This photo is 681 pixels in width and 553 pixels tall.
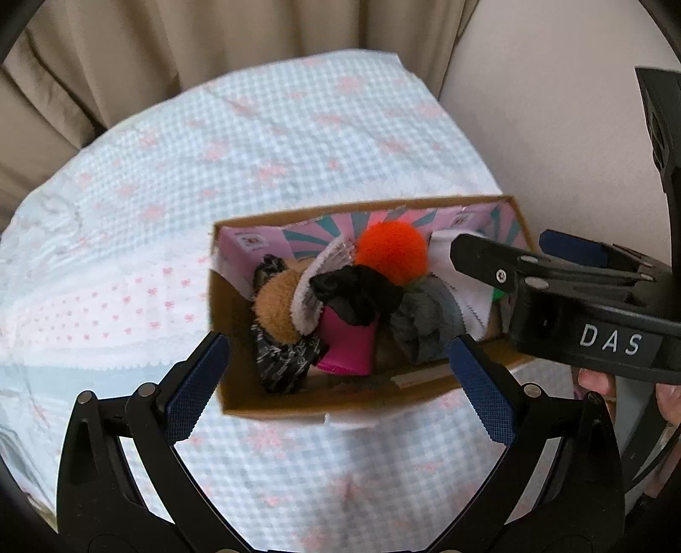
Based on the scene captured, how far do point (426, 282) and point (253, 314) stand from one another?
188 millimetres

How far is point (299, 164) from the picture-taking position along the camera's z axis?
376 millimetres

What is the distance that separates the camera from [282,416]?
0.172 m

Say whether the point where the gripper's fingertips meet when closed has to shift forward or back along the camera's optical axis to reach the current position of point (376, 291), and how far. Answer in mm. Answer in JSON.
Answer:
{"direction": "forward", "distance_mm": 107}

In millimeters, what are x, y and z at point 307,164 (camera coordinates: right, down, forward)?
(-48, -149, 376)

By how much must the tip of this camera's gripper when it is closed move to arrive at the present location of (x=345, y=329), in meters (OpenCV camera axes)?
(0.007, 0.032, 0.131)

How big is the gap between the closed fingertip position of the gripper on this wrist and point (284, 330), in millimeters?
118

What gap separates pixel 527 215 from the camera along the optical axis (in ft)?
1.553

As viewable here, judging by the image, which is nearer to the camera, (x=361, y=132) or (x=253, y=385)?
(x=253, y=385)

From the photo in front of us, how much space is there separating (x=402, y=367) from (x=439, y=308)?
79mm

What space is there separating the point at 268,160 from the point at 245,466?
1.430 feet

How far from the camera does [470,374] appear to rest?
0.091 metres

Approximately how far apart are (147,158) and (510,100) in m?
0.773

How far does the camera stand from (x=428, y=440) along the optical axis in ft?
0.818

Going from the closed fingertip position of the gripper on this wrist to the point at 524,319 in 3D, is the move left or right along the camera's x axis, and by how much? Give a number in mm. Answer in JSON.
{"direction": "right", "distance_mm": 79}

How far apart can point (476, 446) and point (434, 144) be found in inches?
18.14

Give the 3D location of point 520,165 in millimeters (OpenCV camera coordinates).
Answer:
(407, -219, 453)

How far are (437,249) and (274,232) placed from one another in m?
0.182

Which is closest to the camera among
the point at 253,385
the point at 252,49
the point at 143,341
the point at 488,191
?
the point at 253,385

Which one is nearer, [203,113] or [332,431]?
[332,431]

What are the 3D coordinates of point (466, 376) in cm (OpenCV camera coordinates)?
(5.4, 4.8, 9.4)

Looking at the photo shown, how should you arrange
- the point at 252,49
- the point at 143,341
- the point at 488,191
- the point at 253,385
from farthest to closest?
1. the point at 252,49
2. the point at 488,191
3. the point at 143,341
4. the point at 253,385

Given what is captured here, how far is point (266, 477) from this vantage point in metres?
0.232

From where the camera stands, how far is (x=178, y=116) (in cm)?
38.0

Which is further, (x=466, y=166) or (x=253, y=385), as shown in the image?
(x=466, y=166)

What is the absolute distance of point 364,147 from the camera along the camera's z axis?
38.5cm

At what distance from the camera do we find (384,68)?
42.4cm
